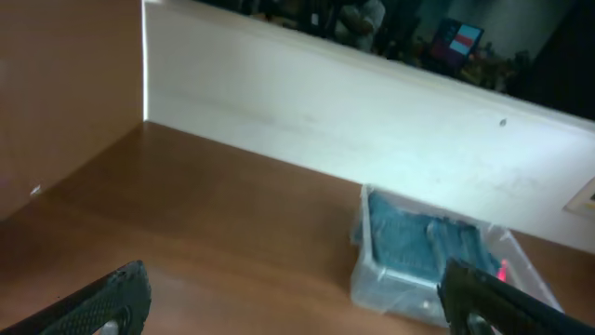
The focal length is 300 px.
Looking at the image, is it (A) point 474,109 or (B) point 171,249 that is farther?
(A) point 474,109

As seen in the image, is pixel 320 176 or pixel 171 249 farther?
pixel 320 176

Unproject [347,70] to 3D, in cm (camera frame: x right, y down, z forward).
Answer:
(13.4, -26.9, 83.0)

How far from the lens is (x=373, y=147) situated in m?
0.94

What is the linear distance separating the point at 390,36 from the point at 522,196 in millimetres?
1596

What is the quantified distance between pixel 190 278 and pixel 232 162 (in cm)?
41.8

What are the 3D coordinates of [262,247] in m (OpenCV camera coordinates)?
(-0.081, 0.180, 0.681)

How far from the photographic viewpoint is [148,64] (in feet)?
2.93

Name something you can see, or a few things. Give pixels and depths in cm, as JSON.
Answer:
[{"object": "container", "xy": [391, 288], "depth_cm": 55.7}, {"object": "white wall", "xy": [279, 102], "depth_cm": 90.5}]

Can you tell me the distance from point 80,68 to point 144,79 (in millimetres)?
279

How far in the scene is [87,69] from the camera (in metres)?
0.67

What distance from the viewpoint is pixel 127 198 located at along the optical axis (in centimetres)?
69.7

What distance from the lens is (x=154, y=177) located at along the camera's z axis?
2.554 feet

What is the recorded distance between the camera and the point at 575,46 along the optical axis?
140.1cm

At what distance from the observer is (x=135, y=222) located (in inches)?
25.44

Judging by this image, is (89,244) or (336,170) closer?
(89,244)

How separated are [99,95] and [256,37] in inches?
16.49

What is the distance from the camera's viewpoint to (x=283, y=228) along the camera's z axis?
0.75 metres
